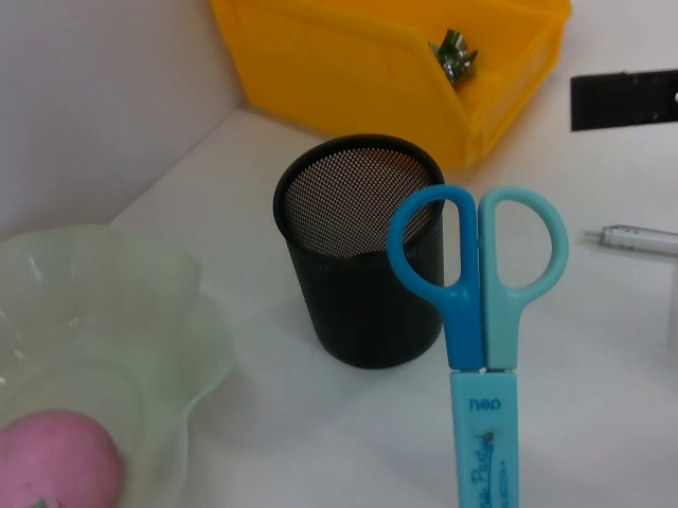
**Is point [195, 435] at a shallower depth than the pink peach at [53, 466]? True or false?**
false

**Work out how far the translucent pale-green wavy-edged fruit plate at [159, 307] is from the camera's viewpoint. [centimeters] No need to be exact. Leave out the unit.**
38

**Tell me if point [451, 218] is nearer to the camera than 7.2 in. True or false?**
false

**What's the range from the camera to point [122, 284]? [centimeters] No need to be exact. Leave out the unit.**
38

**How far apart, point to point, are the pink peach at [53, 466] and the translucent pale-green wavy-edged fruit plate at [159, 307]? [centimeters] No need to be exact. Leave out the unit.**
11

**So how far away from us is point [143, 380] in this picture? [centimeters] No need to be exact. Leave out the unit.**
38

